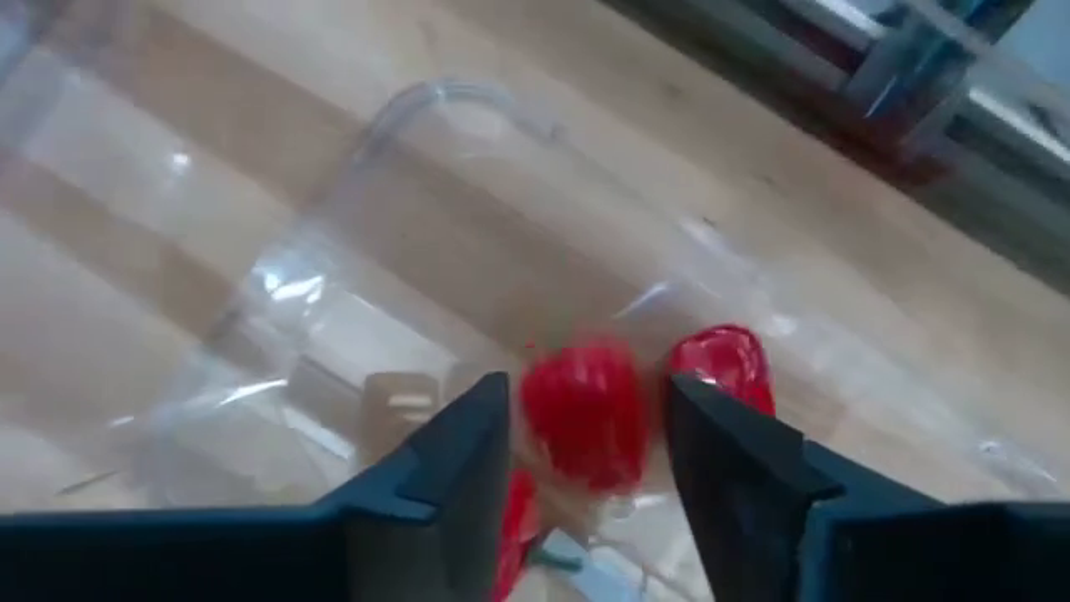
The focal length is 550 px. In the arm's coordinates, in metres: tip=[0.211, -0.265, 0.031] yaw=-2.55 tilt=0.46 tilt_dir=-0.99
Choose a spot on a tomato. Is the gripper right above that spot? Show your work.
Tomato: pixel (585, 408)
Going straight down, the gripper lands at: (585, 388)
Offset right in the picture ≈ 0.000 m
Offset up in the picture ≈ -0.005 m
Picture right, in the arm's axes = (cos(yaw), sin(yaw)) = (cos(-2.55), sin(-2.55)) = (-0.830, -0.558)
Picture up, in the arm's axes = (-sin(yaw), cos(yaw)) = (0.558, -0.830)
Move = offset right × picture right + offset up × picture up = 0.000 × (-0.830, -0.558) + (-0.005) × (0.558, -0.830) = (-0.003, 0.004) m
New position = tip + move = (0.211, -0.265) + (-0.003, 0.004) = (0.208, -0.261) m
Length of the move = √((-0.003)² + 0.004²) = 0.005 m
Lined up (within 0.02 m)? 0.005 < 0.02, so yes
